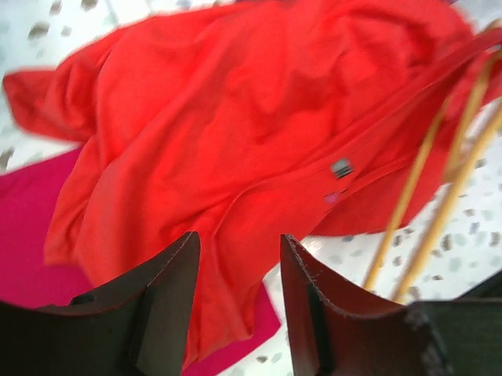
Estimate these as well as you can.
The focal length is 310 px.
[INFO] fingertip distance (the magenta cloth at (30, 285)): 212 millimeters
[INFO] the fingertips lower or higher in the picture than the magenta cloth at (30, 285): higher
